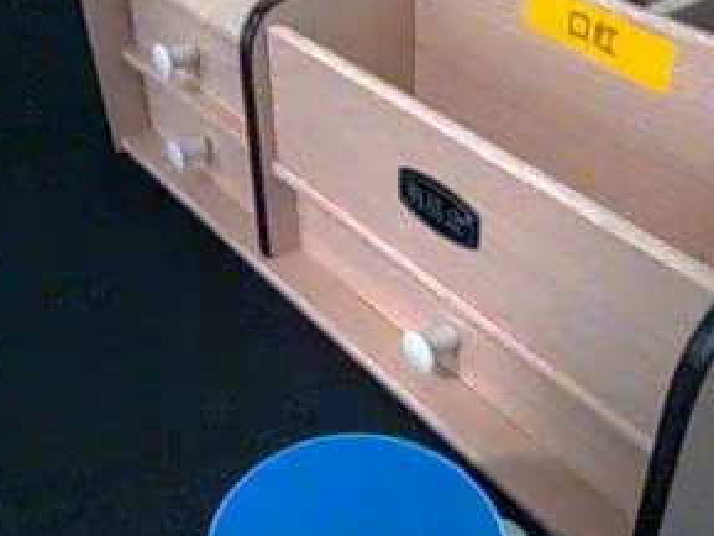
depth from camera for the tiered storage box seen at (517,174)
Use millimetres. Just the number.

214

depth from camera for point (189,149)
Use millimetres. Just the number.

353

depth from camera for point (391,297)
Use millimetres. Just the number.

291

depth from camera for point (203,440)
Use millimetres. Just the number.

274

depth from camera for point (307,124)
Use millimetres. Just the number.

282

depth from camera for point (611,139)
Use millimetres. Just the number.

265

